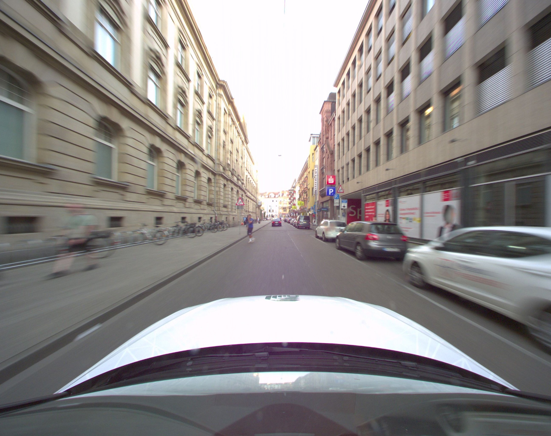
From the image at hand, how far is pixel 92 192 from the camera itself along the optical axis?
8382mm

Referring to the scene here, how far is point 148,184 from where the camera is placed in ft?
42.0

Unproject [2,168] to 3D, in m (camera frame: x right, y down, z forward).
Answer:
(-7.62, -1.31, 5.67)

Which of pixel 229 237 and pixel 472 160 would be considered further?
pixel 229 237

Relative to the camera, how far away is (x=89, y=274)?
4920 mm

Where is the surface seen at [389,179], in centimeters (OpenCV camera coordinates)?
(775, -255, 1448)

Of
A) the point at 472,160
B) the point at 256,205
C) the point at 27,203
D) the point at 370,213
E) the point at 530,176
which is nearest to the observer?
the point at 27,203

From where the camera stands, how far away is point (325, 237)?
45.3 ft

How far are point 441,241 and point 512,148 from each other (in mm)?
5882

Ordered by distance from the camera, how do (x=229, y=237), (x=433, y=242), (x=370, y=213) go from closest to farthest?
1. (x=433, y=242)
2. (x=229, y=237)
3. (x=370, y=213)

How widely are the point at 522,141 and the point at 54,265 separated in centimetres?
1441

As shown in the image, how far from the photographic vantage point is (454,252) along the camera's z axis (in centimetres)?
380

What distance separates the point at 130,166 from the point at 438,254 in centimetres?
1301

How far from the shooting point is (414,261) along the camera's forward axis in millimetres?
4797

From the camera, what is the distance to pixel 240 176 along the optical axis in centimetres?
3675

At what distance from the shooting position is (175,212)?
1466cm

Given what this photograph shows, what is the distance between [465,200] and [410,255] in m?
6.03

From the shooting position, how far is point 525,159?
7.44m

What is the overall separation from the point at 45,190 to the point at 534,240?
11877 mm

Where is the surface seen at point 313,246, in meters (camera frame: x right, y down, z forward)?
(1.77, 1.54, 10.81)

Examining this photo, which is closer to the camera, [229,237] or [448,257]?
[448,257]

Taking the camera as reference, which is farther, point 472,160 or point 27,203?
point 472,160

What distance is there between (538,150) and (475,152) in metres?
1.84
